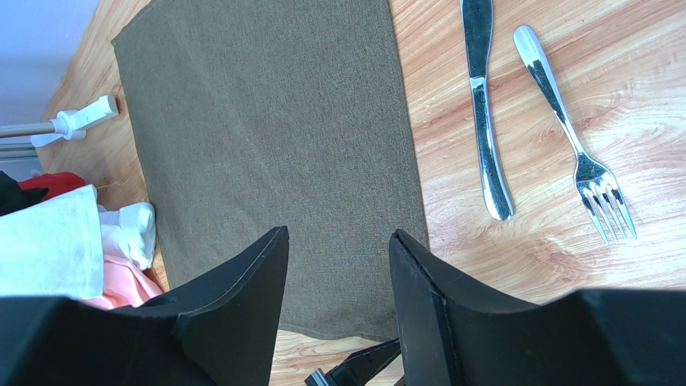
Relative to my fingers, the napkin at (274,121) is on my left.
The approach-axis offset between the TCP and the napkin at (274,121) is 23.5 cm.
